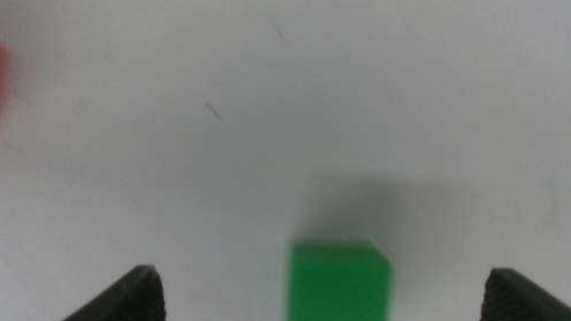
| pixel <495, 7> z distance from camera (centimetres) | 30.2 |
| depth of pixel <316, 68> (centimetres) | 29.4 |
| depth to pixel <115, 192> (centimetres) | 28.6 |
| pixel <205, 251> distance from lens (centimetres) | 29.0 |
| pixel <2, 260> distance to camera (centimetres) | 28.2 |
